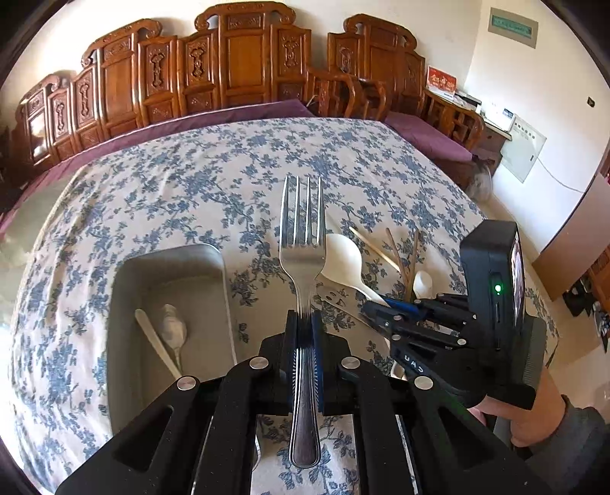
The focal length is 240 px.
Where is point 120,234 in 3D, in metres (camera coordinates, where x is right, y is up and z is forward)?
(-0.288, 0.039, 0.283)

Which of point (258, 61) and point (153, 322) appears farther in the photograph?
point (258, 61)

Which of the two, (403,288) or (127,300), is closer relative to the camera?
(127,300)

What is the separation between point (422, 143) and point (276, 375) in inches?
42.36

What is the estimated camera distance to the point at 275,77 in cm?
95.4

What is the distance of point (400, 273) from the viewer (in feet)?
0.920

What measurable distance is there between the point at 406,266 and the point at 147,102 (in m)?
1.368

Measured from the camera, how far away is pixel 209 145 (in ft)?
1.514

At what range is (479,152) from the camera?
1.107m

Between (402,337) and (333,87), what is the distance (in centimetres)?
97.7

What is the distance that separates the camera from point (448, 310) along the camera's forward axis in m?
0.181

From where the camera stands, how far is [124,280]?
0.189m

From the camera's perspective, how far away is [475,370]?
103mm

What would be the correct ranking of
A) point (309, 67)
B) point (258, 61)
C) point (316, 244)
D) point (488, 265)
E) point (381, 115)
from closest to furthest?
point (488, 265)
point (316, 244)
point (381, 115)
point (258, 61)
point (309, 67)

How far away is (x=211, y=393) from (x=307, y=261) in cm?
8.9

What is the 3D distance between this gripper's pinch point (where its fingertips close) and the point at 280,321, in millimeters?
109

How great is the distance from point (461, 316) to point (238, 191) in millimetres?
343

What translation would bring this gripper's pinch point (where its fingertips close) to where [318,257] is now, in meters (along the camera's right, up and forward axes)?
(0.008, 0.036, 0.006)

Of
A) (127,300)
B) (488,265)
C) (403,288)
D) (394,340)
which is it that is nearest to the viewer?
(488,265)

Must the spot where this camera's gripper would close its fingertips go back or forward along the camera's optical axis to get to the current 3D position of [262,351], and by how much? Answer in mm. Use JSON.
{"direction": "back", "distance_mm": 39}

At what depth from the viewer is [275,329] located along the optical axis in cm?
22.6

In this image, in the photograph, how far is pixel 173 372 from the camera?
17.6 cm

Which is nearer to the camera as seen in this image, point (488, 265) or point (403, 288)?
point (488, 265)

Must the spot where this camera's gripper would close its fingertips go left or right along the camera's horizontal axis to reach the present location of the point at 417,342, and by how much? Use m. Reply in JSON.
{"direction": "right", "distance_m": 0.084}

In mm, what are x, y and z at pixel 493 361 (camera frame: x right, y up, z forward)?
(115, -62, 97)

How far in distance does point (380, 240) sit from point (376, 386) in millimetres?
270

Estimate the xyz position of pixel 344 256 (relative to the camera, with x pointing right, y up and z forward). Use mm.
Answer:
(43, 3, 247)
